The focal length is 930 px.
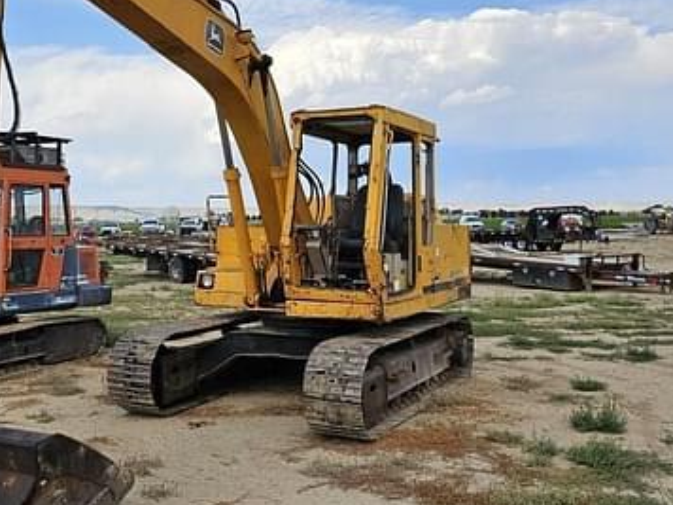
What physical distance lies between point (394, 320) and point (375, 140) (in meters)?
1.92

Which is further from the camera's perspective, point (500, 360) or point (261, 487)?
point (500, 360)

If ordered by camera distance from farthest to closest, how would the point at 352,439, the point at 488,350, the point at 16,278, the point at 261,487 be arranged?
the point at 488,350
the point at 16,278
the point at 352,439
the point at 261,487

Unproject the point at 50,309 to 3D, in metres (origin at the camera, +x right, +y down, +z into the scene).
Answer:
(-3.85, 0.77, 12.26)

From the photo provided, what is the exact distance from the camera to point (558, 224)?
39559 millimetres

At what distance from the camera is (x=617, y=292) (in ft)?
81.4

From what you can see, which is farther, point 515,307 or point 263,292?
point 515,307

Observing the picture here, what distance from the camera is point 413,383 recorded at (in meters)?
9.75

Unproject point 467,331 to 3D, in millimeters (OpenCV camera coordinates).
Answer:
(1634, 986, 11874)

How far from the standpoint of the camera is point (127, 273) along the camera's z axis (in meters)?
31.8

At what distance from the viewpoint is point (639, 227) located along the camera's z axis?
6861cm

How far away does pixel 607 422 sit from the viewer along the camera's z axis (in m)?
8.96

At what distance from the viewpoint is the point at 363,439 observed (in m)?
8.31

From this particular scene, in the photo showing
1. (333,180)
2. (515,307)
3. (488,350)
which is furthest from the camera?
(515,307)

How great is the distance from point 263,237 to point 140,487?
3514mm

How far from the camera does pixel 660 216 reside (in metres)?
79.5

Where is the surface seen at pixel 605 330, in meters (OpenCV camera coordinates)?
(4.68, 1.34, 16.74)

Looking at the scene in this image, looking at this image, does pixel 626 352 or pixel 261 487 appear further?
pixel 626 352

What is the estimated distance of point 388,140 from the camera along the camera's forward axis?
9.20 m

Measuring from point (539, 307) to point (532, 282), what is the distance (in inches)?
208

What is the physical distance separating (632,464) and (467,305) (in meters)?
13.4

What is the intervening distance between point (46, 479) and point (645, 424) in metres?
6.21

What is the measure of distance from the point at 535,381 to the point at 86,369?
5.74 metres
